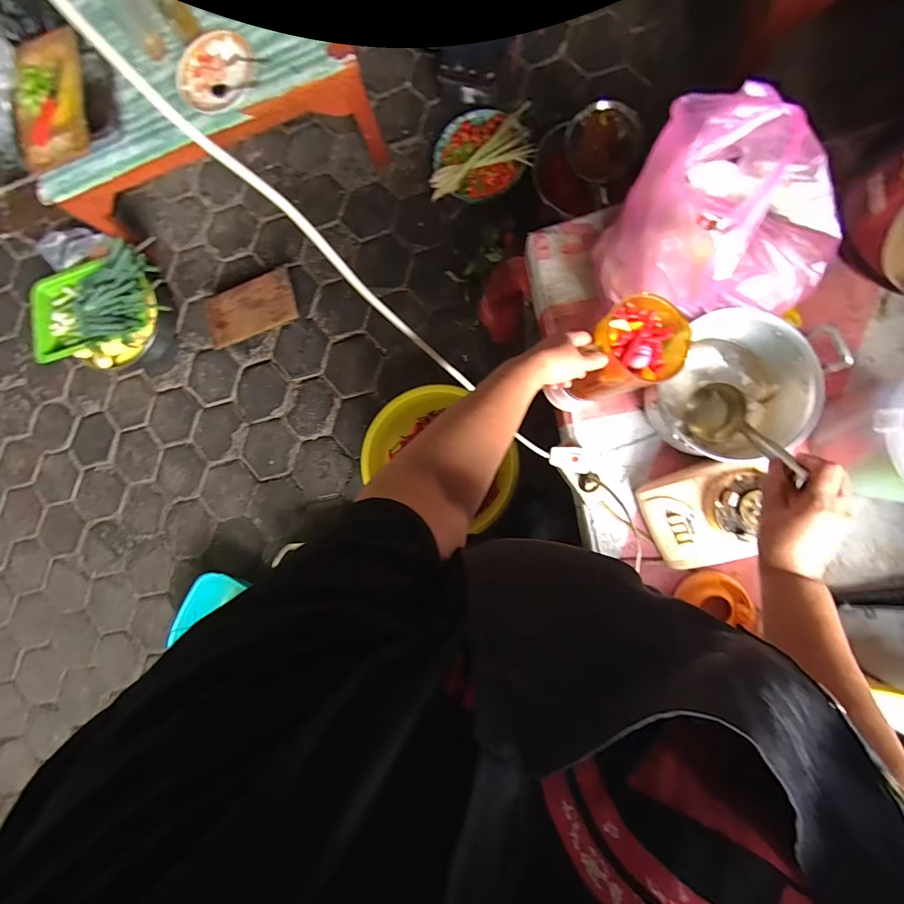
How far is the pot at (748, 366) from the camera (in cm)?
61.7
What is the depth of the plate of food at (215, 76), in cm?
105.2
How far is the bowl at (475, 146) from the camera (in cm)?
121.1
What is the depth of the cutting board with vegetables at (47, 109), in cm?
105.7
